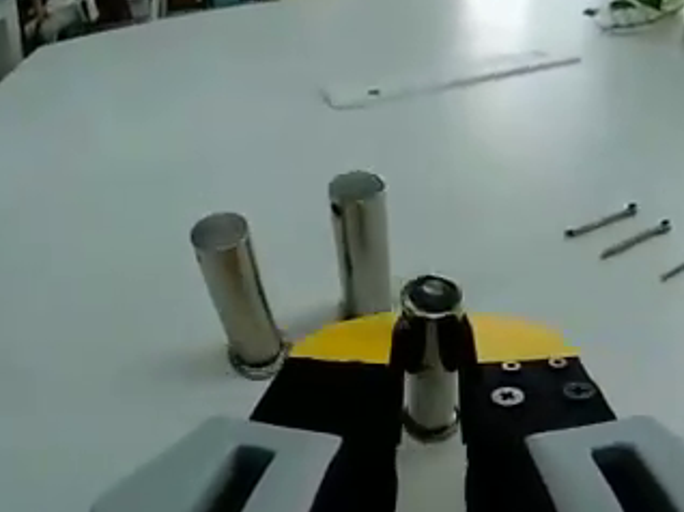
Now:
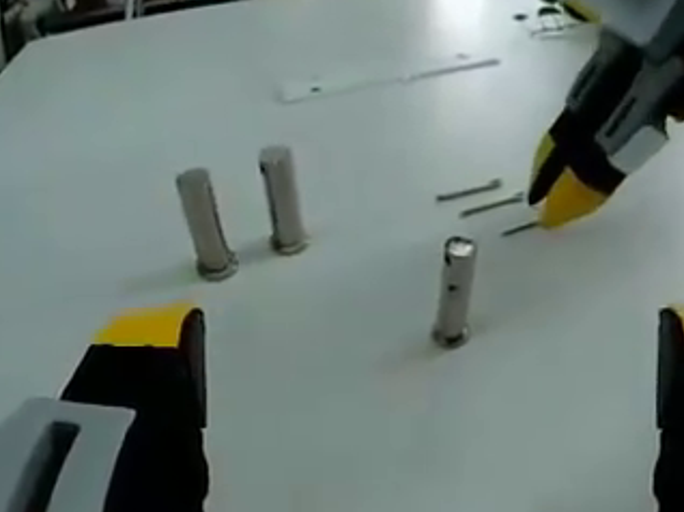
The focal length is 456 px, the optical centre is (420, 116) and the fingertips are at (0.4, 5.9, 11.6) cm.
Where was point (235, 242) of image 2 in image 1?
[286, 315]
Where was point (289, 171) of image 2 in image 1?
[374, 214]
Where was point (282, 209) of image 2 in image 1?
[361, 268]
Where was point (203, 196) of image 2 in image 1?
[239, 257]
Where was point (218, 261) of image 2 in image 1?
[262, 350]
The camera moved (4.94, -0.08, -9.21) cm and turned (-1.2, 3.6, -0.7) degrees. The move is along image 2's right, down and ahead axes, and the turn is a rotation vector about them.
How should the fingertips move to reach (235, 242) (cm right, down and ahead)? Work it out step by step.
Match in image 1: (286, 315)
Lens distortion: large, but it mostly cancels out here
Without the rotation = (286, 315) rotated by (1.2, -3.6, 0.7) degrees = (253, 306)
Shift in y = 306 - 242 = 64 px
Pixels from centre = 306 - 116 = 190 px
Depth = (focal length * move down - pixels from centre * move ahead) / shift = (456 * (-0.08) - 190 * (-9.21)) / 64 = (-36.48 - (-1749.9)) / 64 = 1713.42 / 64 = 26.8 cm
Right of the camera ≈ -11.8 cm
Down from the camera ≈ 8.1 cm
From the fingertips = (right, down, depth) - fingertips = (-11.8, 8.1, 26.8) - (0.4, 5.9, 11.6) = (-12.2, 2.2, 15.2) cm
Between the fingers? no
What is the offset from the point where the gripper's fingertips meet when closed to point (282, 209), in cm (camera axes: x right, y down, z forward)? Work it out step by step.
Match in image 1: (361, 268)
Lens distortion: too large to triangulate
Estimated depth ≈ 25.2 cm
Right of the camera ≈ -8.0 cm
Down from the camera ≈ 5.4 cm
From the fingertips = (right, down, depth) - fingertips = (-8.0, 5.4, 25.2) - (0.4, 5.9, 11.6) = (-8.4, -0.5, 13.6) cm
Between the fingers? no
